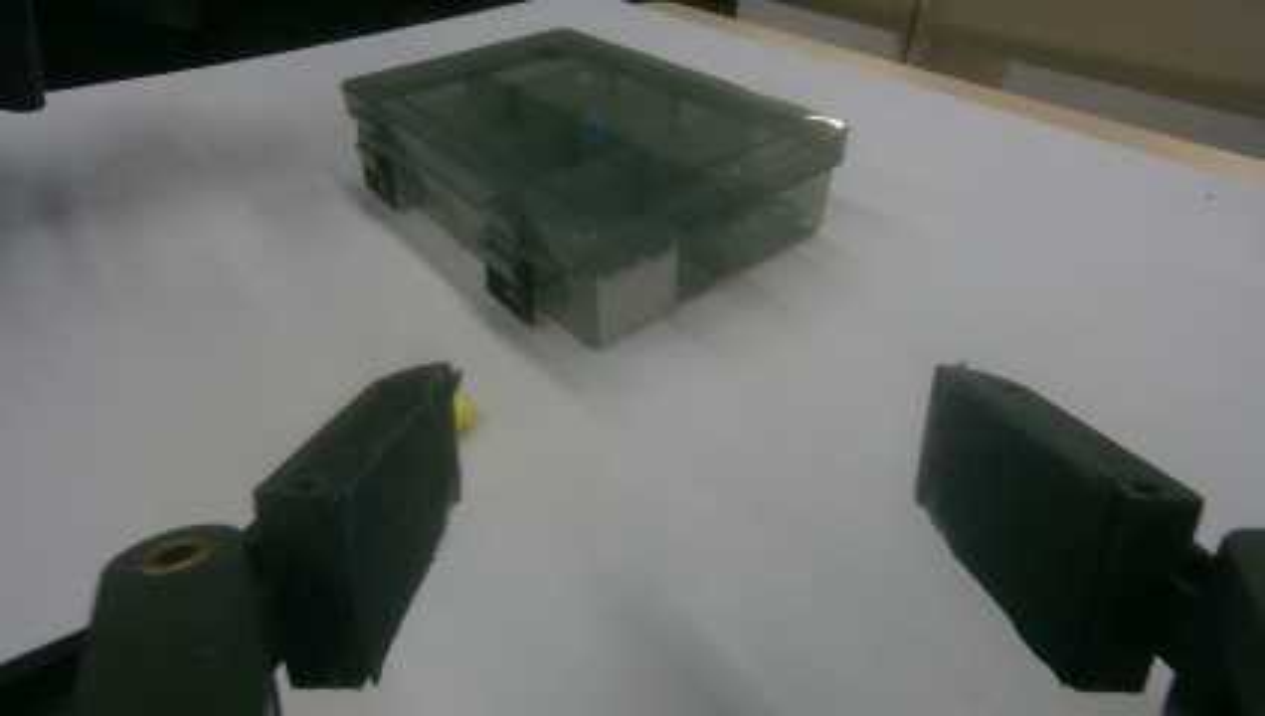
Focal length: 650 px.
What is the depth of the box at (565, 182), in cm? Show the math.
Actual size: about 20.2 cm
Edges: (351, 111), (773, 252)
Size in the image = sqrt((773 - 351)^2 + (252 - 111)^2) = 445 px
Distance from the camera = focal length * actual size / size in the image = 650 * 20.2 / 445 = 29.5 cm
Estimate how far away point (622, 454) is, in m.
0.20
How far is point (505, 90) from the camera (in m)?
0.31
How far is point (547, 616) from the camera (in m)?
0.16
